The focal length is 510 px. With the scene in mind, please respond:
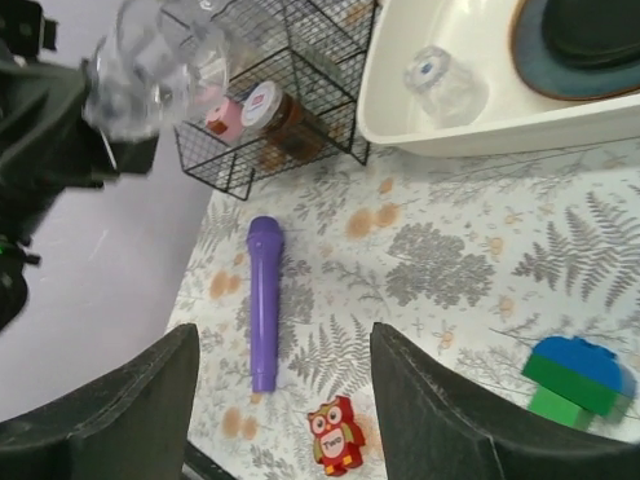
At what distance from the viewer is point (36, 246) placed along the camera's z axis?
0.75m

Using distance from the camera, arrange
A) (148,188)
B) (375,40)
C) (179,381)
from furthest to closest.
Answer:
(148,188), (375,40), (179,381)

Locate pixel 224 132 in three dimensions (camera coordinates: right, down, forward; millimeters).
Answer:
(-122, -136, 649)

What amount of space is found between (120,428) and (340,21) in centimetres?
78.2

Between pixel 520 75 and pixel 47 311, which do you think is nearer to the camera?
pixel 520 75

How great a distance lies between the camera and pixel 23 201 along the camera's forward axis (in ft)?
1.20

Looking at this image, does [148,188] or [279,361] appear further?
[148,188]

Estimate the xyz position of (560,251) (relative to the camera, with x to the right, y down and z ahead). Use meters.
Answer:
(0.197, 0.010, 0.429)

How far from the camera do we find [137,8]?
234mm

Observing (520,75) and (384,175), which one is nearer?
(520,75)

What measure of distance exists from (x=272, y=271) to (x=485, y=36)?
14.31 inches

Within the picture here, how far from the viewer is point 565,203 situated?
0.44 m

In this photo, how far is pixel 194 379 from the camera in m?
0.14

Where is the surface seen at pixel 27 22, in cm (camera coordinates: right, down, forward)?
(-20.2, -15.0, 34.6)

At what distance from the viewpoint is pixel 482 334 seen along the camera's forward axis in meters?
0.45

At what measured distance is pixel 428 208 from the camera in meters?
0.54

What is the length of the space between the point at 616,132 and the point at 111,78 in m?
0.36

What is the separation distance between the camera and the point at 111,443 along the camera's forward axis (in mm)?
74

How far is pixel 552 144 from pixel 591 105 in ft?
0.27

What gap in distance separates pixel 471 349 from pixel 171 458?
1.254 feet

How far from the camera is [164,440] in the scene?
10.3cm

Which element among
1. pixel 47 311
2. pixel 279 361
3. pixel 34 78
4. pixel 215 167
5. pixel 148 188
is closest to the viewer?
pixel 34 78
